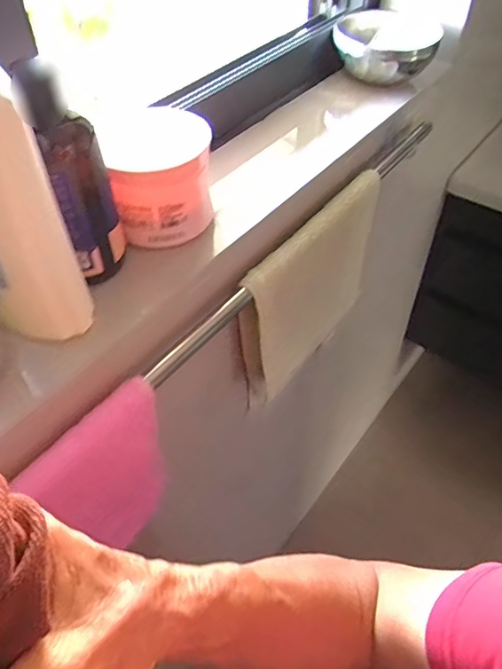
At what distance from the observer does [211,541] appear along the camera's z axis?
5.435 ft

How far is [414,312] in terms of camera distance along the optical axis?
1.284m

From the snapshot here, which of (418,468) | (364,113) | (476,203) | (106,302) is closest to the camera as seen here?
(106,302)

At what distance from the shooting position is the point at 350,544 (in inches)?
66.04

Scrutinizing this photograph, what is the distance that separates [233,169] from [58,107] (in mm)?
754

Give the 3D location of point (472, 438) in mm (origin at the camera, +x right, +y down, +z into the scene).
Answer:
(637, 300, 1518)

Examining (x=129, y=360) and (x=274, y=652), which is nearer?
(x=274, y=652)

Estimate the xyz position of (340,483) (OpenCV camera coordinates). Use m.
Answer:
(0.280, 0.467, 1.657)

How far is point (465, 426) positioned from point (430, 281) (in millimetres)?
540

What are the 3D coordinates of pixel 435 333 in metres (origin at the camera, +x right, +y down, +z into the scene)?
(0.462, -0.003, 1.318)

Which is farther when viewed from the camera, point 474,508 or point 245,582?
point 474,508

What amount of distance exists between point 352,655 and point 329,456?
4.386 feet

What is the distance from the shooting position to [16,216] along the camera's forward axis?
32.9 centimetres

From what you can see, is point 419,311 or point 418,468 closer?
point 419,311

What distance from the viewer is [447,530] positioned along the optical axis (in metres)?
1.623

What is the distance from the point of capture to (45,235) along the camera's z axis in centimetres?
34.7

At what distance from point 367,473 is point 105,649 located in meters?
1.549

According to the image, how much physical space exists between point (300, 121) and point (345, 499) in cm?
121.1

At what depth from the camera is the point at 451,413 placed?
4.889 ft

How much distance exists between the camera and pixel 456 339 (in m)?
1.309

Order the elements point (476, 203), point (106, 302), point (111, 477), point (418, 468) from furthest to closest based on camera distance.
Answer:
point (418, 468) → point (476, 203) → point (106, 302) → point (111, 477)

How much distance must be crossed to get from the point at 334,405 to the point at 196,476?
1.599 feet

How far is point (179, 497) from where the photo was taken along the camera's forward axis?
5.420 feet
